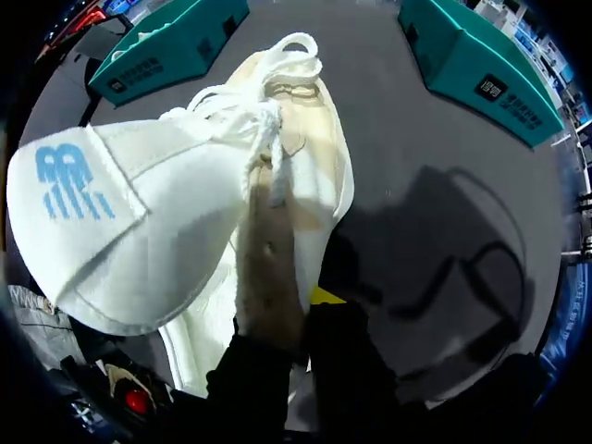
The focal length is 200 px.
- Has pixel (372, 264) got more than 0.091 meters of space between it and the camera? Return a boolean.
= true
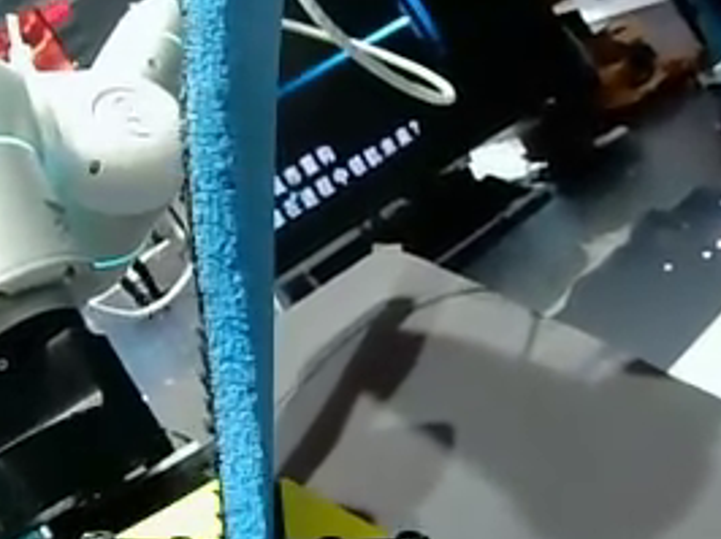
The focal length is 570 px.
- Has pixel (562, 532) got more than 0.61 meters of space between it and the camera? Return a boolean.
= false
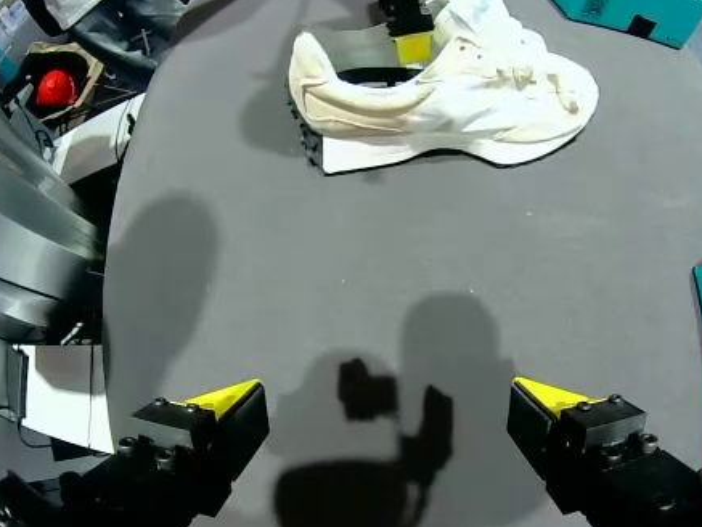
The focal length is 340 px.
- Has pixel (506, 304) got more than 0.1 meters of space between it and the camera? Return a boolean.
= true
